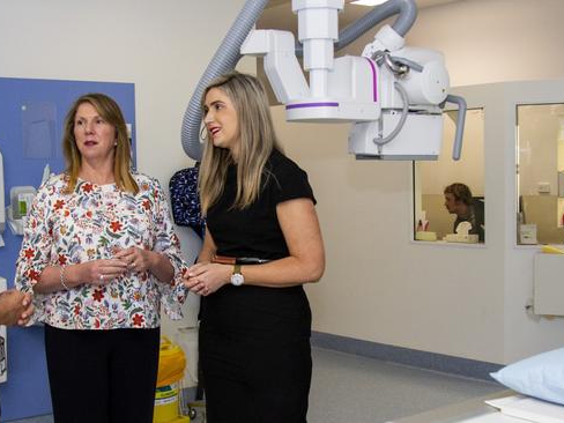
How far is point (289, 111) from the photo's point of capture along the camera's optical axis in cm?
211

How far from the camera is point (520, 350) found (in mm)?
5355

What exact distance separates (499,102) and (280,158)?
3268 millimetres

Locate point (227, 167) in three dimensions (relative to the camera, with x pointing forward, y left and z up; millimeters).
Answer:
(2556, 171, 139)

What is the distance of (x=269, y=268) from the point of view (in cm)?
242

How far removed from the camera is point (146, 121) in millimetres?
4498

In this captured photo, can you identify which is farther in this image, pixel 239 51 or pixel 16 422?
pixel 16 422

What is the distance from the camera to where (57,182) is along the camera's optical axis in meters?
2.84

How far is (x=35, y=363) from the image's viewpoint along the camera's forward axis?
4.13 m

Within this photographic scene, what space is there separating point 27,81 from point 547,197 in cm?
334

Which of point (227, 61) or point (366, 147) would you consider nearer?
point (366, 147)

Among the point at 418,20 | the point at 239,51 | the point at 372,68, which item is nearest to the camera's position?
the point at 372,68

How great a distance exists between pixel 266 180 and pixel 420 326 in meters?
3.69

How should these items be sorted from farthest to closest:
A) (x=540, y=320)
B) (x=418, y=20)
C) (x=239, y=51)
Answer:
(x=418, y=20)
(x=540, y=320)
(x=239, y=51)

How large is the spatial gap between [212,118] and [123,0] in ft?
7.18

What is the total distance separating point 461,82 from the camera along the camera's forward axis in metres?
7.49

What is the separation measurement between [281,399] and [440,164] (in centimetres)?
361

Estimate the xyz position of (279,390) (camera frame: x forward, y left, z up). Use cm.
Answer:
(243, 1, -53)

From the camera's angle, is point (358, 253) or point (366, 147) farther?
point (358, 253)

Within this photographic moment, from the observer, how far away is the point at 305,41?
2062mm

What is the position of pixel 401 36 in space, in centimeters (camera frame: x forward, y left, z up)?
(226, -33, 48)

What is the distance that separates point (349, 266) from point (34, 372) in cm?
281

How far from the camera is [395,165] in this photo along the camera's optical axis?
19.1 ft
